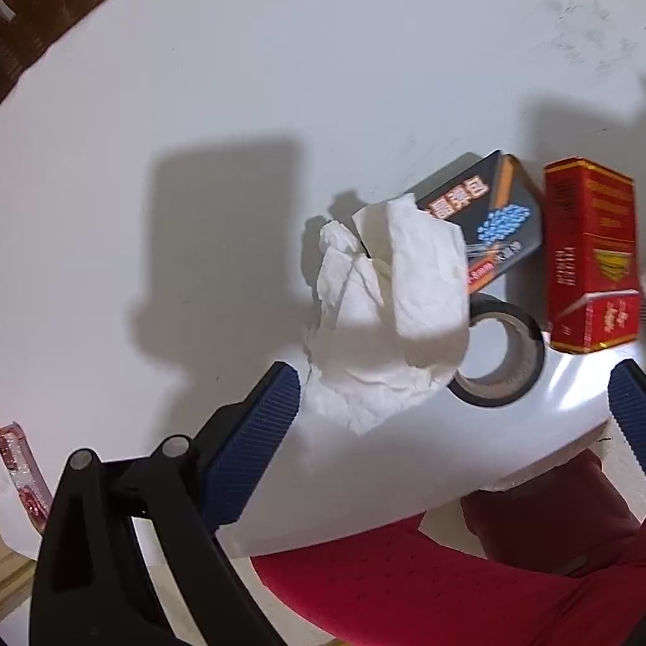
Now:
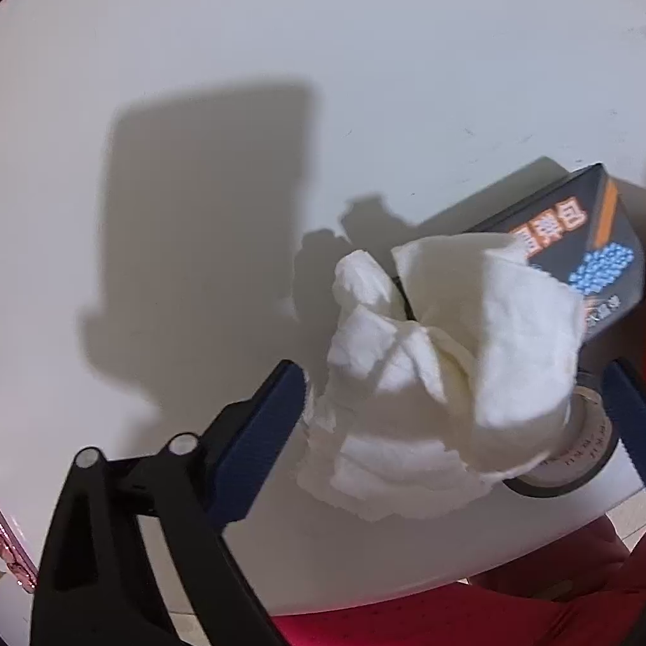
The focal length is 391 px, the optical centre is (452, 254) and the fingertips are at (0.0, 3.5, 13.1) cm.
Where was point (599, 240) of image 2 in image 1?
[499, 202]
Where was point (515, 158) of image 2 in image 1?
[446, 156]
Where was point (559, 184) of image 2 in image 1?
[469, 167]
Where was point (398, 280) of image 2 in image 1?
[357, 235]
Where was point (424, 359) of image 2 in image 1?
[368, 273]
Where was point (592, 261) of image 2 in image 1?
[494, 218]
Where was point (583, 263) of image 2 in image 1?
[487, 219]
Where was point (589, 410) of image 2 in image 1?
[521, 337]
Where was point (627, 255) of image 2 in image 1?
[524, 212]
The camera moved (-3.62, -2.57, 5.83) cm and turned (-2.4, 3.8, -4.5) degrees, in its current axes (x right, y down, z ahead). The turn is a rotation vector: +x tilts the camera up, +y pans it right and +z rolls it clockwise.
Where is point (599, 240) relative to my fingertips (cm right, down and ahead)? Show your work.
Same point in image 1: (499, 202)
Lens distortion: small
With the camera's turn undone = (499, 202) rotated by (2.4, -3.8, 4.5) degrees = (478, 188)
Shift in x = 478 - 599 = -121 px
Pixels from centre = 478 - 452 = 26 px
Depth = (focal length * move right - pixels from centre * move ahead) / shift = (391 * (-3.62) - 26 * 5.83) / (-121) = (-1415.42 - 151.58) / (-121) = -1567 / (-121) = 13.0 cm
Right of the camera ≈ 5.1 cm
Down from the camera ≈ -0.5 cm
Offset = (right, down, depth) - fingertips = (5.1, -0.5, 13.0) - (0.0, 3.5, 13.1) = (5.1, -4.0, -0.1) cm
Would the fingertips close on that exact spot? no
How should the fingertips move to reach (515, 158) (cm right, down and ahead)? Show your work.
Same point in image 1: (446, 156)
Lens distortion: small
With the camera's turn undone = (446, 156) rotated by (2.4, -3.8, 4.5) degrees = (428, 137)
Shift in x = 428 - 515 = -87 px
Pixels from centre = 428 - 452 = -24 px
Depth = (focal length * move right - pixels from centre * move ahead) / shift = (391 * (-3.62) - (-24) * 5.83) / (-87) = (-1415.42 - (-139.92)) / (-87) = -1275.5 / (-87) = 14.7 cm
Right of the camera = (x - centre x) * depth / focal length = (515 - 452) * 14.7 / 391 = 2.4 cm
Down from the camera = (y - centre y) * depth / focal length = (158 - 254) * 14.7 / 391 = -3.6 cm
Offset = (right, down, depth) - fingertips = (2.4, -3.6, 14.7) - (0.0, 3.5, 13.1) = (2.4, -7.1, 1.6) cm
Would the fingertips close on that exact spot? no
